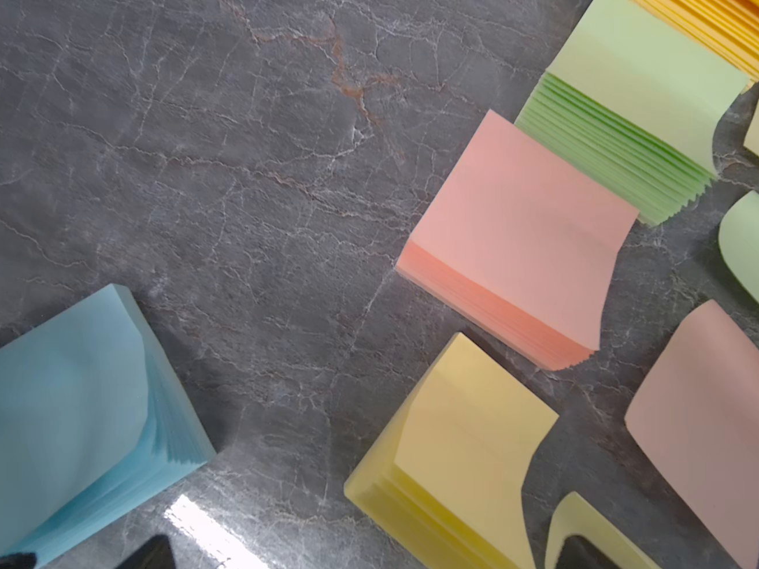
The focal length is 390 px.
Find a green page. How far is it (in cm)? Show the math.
Position in the image: (645, 70)
Endpoints: (576, 27), (721, 116)
Size in the image = sqrt((721 - 576)**2 + (116 - 27)**2) = 170 px
True size ~ 7.7 cm
Distance from the camera = focal length * true size / size in the image = 390 * 7.7 / 170 = 17.7 cm
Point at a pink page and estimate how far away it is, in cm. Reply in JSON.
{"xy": [719, 424], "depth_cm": 16.7}
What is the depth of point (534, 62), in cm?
19.0
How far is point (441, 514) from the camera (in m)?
0.121
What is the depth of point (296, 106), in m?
0.184
